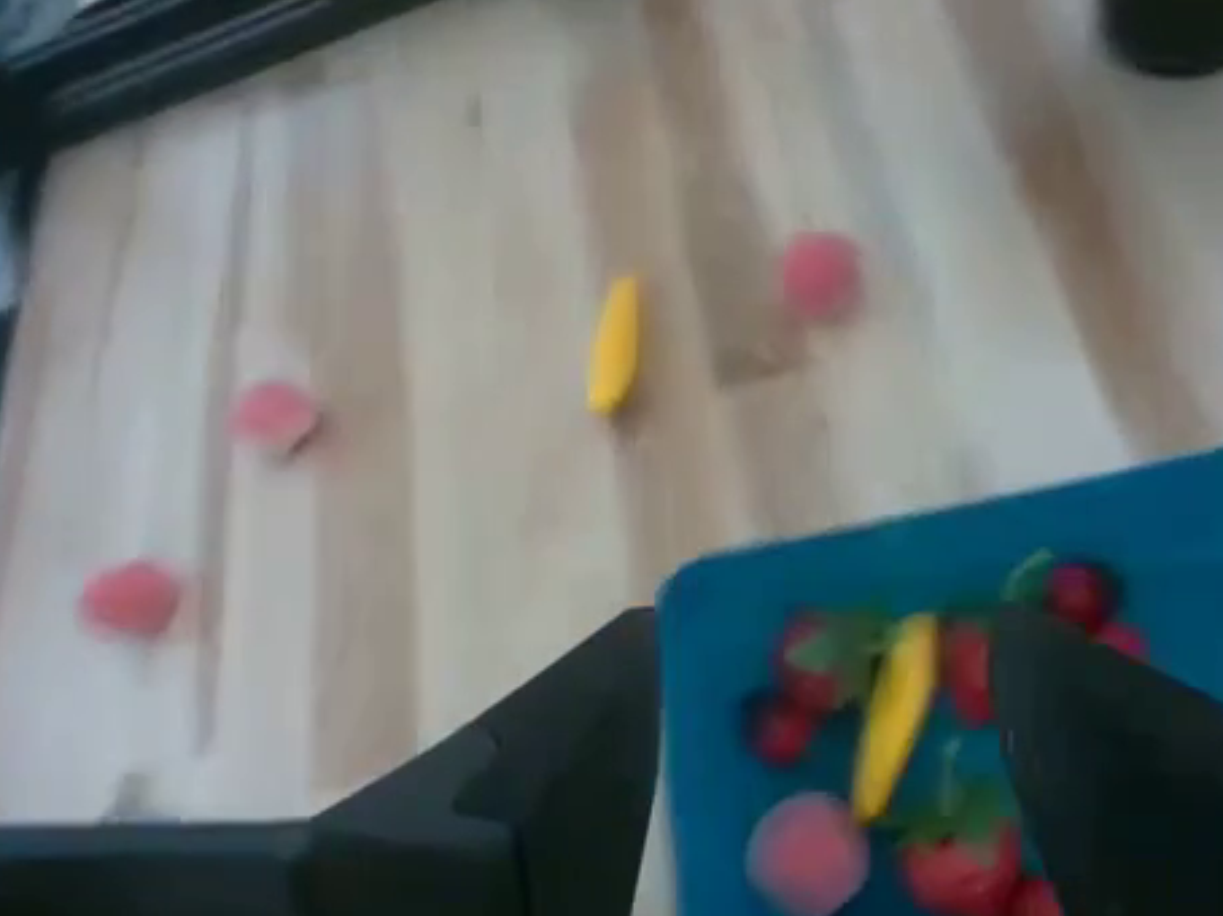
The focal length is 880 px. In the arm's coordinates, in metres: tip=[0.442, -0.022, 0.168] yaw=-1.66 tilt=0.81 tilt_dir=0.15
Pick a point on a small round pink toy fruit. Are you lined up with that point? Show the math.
Small round pink toy fruit: pixel (809, 844)
Going straight down, the gripper lands at: (917, 776)
Gap right in the image ≈ -0.029 m
Gap up in the image ≈ -0.019 m
Image right, in the arm's axes = (cos(yaw), sin(yaw)) = (cos(-1.66), sin(-1.66)) = (-0.089, -0.996)
Image up, in the arm's axes = (-sin(yaw), cos(yaw)) = (0.996, -0.089)
Move = gap right · image right + gap up · image up = -0.029 · (-0.089, -0.996) + (-0.019) · (0.996, -0.089) = (-0.016, 0.031) m
Goal = tip + move = (0.442, -0.022) + (-0.016, 0.031) = (0.426, 0.009) m
Distance to move = √((-0.016)² + 0.031²) = 0.035 m
Lined up (within 0.02 m)? 0.035 ≥ 0.02, so no
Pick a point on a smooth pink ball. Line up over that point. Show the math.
Smooth pink ball: pixel (822, 257)
Going straight down, the gripper lands at: (917, 776)
Gap right in the image ≈ -0.018 m
Gap up in the image ≈ 0.180 m
Image right, in the arm's axes = (cos(yaw), sin(yaw)) = (cos(-1.66), sin(-1.66)) = (-0.089, -0.996)
Image up, in the arm's axes = (-sin(yaw), cos(yaw)) = (0.996, -0.089)
Move = gap right · image right + gap up · image up = -0.018 · (-0.089, -0.996) + 0.180 · (0.996, -0.089) = (0.181, 0.002) m
Goal = tip + move = (0.442, -0.022) + (0.181, 0.002) = (0.623, -0.020) m
Distance to move = √(0.181² + 0.002²) = 0.181 m
Lined up to begin with (within 0.02 m)? 0.181 ≥ 0.02, so no
